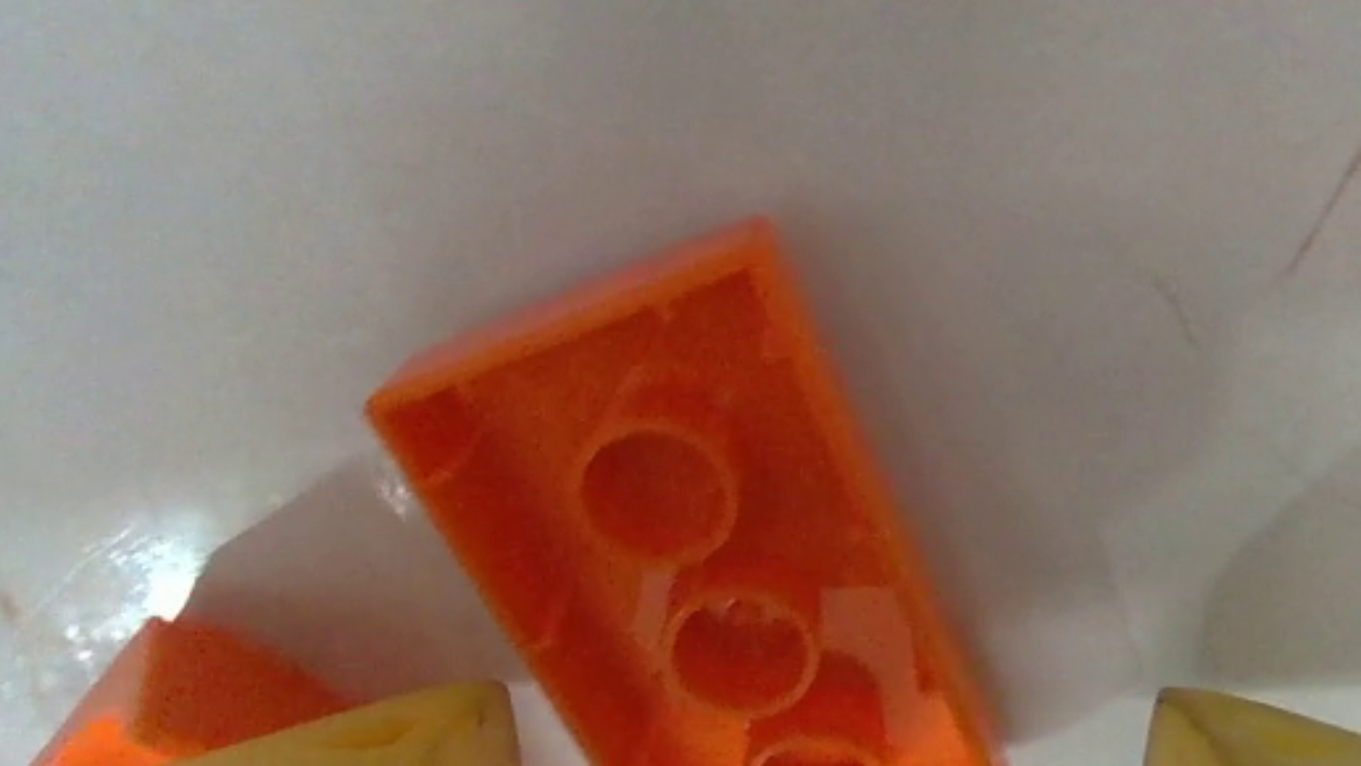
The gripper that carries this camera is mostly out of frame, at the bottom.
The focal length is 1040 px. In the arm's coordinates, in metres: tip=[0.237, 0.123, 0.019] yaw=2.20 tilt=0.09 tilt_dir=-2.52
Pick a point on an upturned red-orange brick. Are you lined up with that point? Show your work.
Upturned red-orange brick: pixel (709, 590)
Spot straight below the gripper: (836, 735)
Offset right in the picture ≈ -0.010 m
Offset up in the picture ≈ 0.020 m
Picture right, in the arm's axes = (cos(yaw), sin(yaw)) = (cos(2.20), sin(2.20)) = (-0.589, 0.808)
Picture up, in the arm's axes = (-sin(yaw), cos(yaw)) = (-0.808, -0.589)
Move = offset right · picture right + offset up · picture up = -0.010 · (-0.589, 0.808) + 0.020 · (-0.808, -0.589) = (-0.010, -0.020) m
Target = tip + move = (0.237, 0.123) + (-0.010, -0.020) = (0.227, 0.103) m
Distance to move = √((-0.010)² + (-0.020)²) = 0.022 m
Lined up (within 0.02 m)? 0.022 ≥ 0.02, so no
